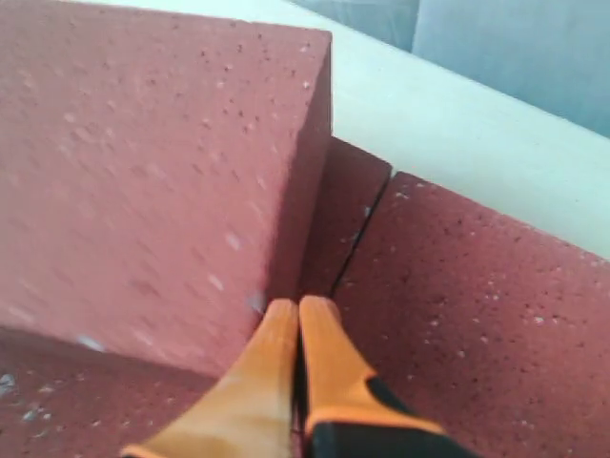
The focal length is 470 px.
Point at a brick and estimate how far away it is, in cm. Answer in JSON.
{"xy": [477, 312], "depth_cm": 18.9}
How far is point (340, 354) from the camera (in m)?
0.088
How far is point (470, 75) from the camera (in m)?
0.294
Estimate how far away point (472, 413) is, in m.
0.181
